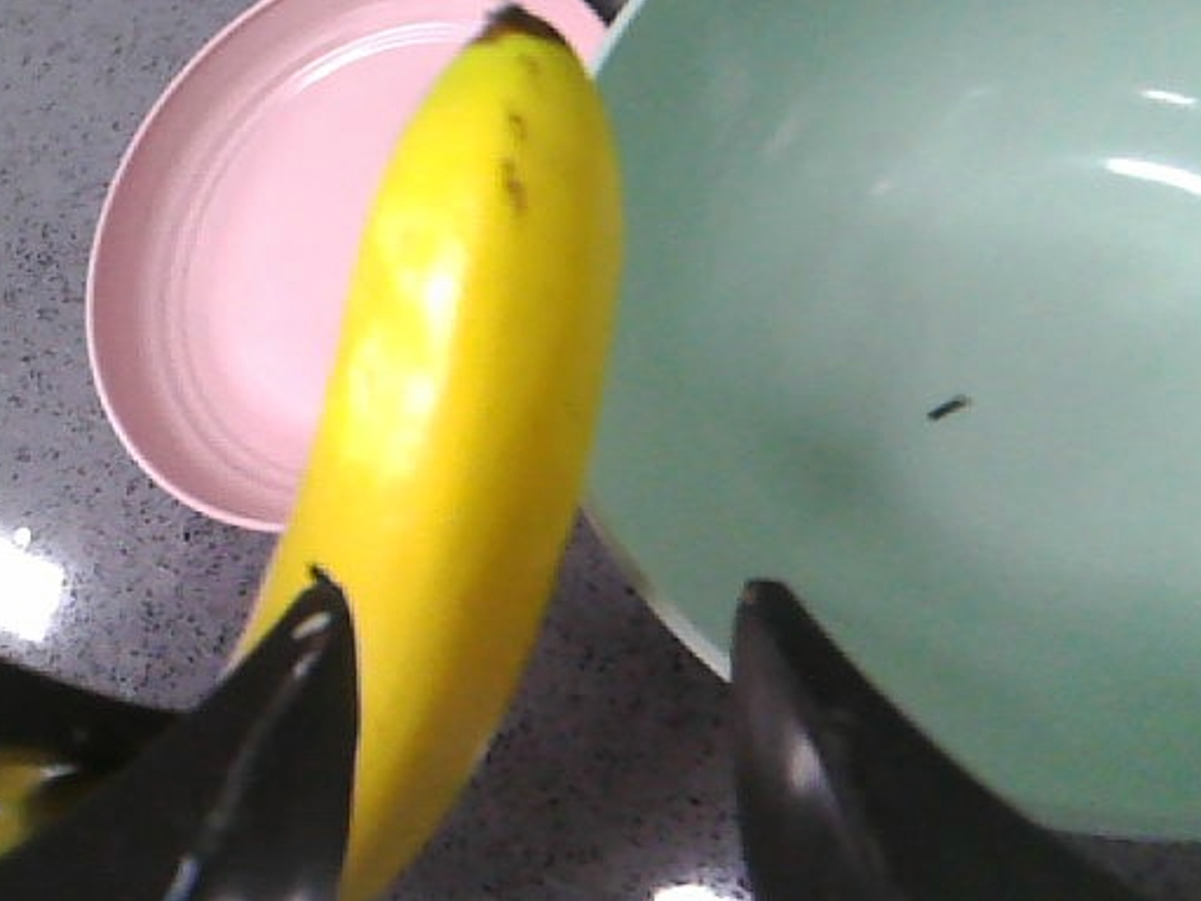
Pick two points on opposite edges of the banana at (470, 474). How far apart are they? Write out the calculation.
Real size ≈ 3.7 cm
Opposite edges: (320, 429), (576, 506)
Size in the image = √((576 − 320)² + (506 − 429)²) = 267 px
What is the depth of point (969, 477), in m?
0.272
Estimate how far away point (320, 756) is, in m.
0.098
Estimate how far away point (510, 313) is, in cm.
14.0
